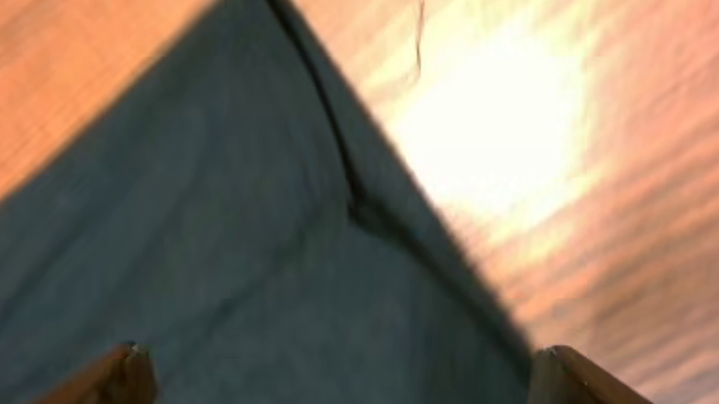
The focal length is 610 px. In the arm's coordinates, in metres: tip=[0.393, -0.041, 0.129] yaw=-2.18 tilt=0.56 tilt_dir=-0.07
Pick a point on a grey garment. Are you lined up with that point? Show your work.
Grey garment: pixel (221, 236)
Going straight down, the gripper lands at: (455, 264)
Gap right in the image ~ -0.097 m
Gap up in the image ~ 0.007 m
Image right, in the arm's axes = (cos(yaw), sin(yaw)) = (cos(-2.18), sin(-2.18)) = (-0.572, -0.820)
Image up, in the arm's axes = (-sin(yaw), cos(yaw)) = (0.820, -0.572)
Move = gap right * image right + gap up * image up = -0.097 * (-0.572, -0.820) + 0.007 * (0.820, -0.572) = (0.061, 0.076) m
Target = tip + move = (0.393, -0.041) + (0.061, 0.076) = (0.454, 0.035) m
Length of the move = sqrt(0.061**2 + 0.076**2) = 0.097 m
Lined up (within 0.02 m)? 0.097 >= 0.02, so no
